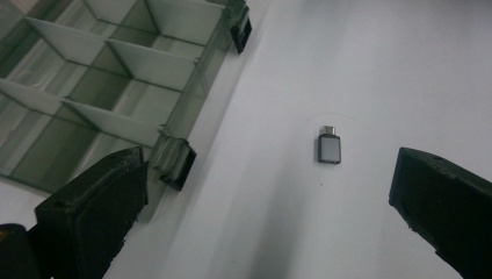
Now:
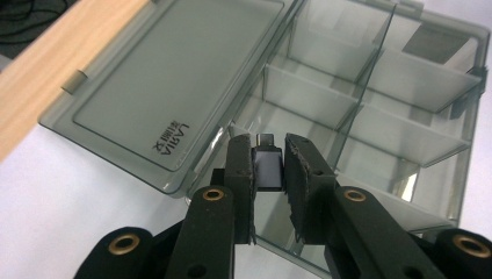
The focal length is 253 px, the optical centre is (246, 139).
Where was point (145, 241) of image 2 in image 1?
on the gripper
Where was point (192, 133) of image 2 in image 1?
out of view
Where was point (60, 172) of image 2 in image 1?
out of view
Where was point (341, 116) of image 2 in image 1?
[116, 59]
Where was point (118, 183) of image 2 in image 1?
out of view
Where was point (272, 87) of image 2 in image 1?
[54, 42]
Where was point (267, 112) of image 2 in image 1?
[67, 69]
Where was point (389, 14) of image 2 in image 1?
out of view
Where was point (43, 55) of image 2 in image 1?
out of view
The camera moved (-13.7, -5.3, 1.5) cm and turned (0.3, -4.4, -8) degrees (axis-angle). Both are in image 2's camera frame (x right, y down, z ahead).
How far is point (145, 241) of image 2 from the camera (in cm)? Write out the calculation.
Same point in image 1: it moves with the camera, so can't triangulate
Estimated depth ≈ 5.8 cm
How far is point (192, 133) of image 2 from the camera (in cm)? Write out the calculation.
Same point in image 1: out of view, so can't triangulate
Estimated depth ≈ 17.2 cm
